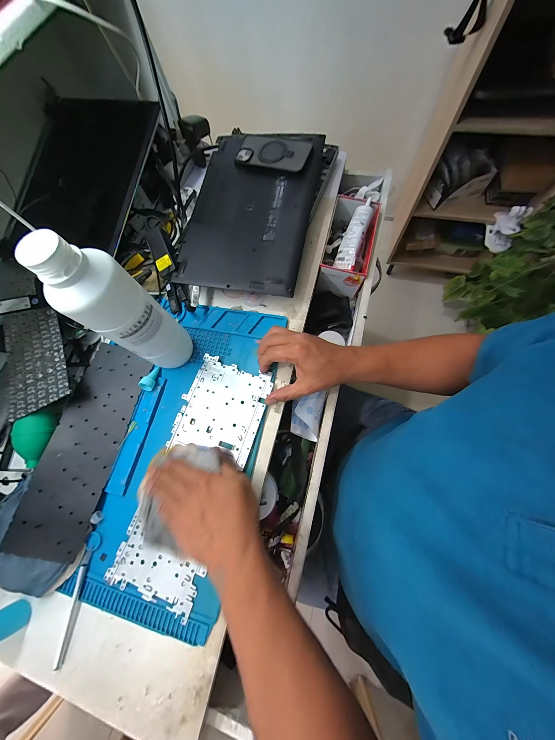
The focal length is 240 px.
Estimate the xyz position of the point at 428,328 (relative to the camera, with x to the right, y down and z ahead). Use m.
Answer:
(0.776, -0.215, 1.229)

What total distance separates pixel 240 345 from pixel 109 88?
0.81 meters

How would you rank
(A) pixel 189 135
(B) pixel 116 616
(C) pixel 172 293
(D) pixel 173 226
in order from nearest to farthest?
(B) pixel 116 616 < (C) pixel 172 293 < (D) pixel 173 226 < (A) pixel 189 135

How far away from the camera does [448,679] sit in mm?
162

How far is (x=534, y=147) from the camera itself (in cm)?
80.4

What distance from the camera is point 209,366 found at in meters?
0.41

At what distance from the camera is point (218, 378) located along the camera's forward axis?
406 millimetres

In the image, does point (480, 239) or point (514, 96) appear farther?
point (480, 239)

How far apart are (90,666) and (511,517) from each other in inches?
20.21

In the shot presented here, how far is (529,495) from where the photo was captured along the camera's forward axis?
165mm

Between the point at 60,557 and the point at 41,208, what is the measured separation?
1.986 ft

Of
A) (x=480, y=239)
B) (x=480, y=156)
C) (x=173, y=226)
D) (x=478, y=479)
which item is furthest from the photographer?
(x=480, y=239)

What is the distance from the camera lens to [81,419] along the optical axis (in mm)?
387

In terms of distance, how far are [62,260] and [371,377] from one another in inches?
15.23

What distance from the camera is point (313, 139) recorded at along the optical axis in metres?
0.47

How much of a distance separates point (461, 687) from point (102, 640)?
415 millimetres

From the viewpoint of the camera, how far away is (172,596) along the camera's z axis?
0.32m

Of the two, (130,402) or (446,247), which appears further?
(446,247)

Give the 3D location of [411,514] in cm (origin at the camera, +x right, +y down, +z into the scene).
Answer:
(13.1, 14.1, 23.3)

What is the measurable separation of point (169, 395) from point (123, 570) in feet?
0.82

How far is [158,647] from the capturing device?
12.13 inches

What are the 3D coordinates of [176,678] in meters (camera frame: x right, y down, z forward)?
(-0.127, 0.385, 0.299)

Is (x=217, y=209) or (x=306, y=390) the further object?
(x=217, y=209)
